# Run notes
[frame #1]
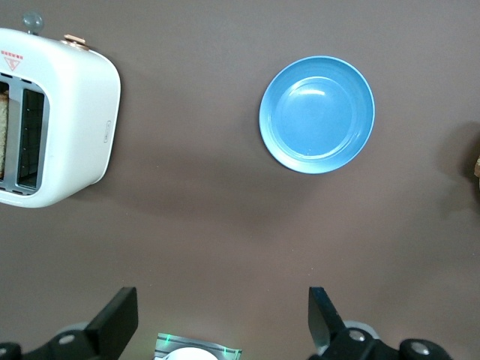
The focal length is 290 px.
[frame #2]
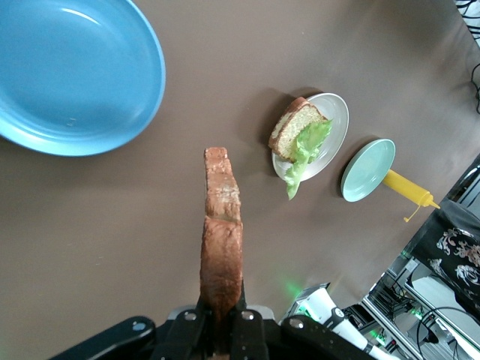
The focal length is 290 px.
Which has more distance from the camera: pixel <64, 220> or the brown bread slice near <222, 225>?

pixel <64, 220>

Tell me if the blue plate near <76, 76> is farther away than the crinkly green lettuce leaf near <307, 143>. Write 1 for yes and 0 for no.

0

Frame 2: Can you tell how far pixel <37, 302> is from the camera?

~0.474 m

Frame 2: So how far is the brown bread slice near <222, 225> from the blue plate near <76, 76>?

~0.303 m

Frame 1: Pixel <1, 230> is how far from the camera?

~0.577 m

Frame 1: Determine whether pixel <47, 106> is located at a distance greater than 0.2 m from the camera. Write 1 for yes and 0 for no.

1

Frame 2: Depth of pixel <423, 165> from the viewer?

~1.057 m

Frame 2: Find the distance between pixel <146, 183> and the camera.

~0.464 m

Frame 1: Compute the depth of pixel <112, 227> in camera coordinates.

~0.578 m

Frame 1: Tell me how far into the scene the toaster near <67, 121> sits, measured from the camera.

~0.368 m

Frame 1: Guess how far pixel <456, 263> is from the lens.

~0.612 m

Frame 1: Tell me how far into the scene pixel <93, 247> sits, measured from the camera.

~0.591 m

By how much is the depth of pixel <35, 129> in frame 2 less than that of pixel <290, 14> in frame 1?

0.147 m

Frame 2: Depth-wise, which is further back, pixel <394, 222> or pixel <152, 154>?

pixel <394, 222>

